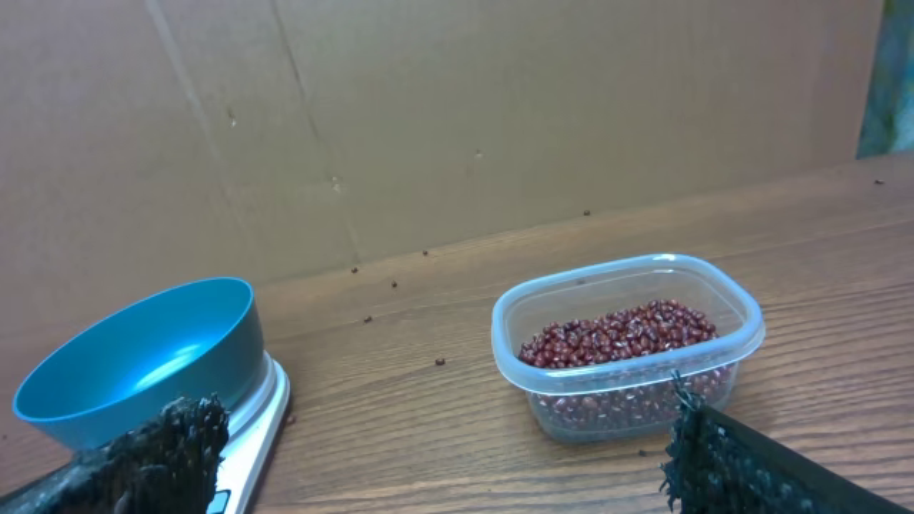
Operator: Placing a thin print of this photo face up on a lightbox and looking down, which side would the white scale at x=256, y=437 appear on: left or right?
Robot: left
Operator: Suppose the arm on whichever side of the frame is closer handles the white scale at x=256, y=437. Is that the left-side arm?
Robot: yes
